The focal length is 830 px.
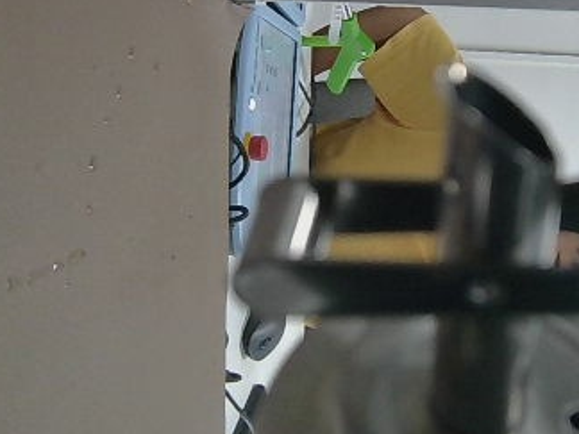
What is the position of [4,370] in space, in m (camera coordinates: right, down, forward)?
(-0.130, 0.070, 0.402)

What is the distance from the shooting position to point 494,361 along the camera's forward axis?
16.6cm

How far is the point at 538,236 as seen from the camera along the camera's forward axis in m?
0.15

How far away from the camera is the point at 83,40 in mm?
441

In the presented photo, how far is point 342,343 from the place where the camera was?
0.636ft

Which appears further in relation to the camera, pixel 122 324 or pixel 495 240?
pixel 122 324

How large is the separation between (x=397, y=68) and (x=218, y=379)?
0.79m

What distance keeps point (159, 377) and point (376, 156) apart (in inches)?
34.51

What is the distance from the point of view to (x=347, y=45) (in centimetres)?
121.1

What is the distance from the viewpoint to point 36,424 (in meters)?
0.43

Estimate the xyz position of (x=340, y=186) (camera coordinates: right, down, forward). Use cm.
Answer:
(1.2, -0.7, 19.9)

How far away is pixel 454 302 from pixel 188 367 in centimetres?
49.3

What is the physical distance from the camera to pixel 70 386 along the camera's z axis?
0.46m

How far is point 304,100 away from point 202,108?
676 millimetres

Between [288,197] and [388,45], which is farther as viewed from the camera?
[388,45]

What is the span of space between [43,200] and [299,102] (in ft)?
2.77

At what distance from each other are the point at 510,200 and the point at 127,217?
38.4 centimetres

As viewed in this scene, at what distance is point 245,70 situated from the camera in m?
0.93

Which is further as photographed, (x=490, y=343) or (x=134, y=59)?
(x=134, y=59)

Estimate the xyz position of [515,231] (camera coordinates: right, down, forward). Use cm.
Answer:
(4.2, 0.3, 15.3)

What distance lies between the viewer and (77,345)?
18.39 inches

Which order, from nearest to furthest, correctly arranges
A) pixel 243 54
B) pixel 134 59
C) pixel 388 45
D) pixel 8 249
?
pixel 8 249 < pixel 134 59 < pixel 243 54 < pixel 388 45

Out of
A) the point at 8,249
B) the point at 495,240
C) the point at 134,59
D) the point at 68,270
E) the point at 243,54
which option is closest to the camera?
the point at 495,240
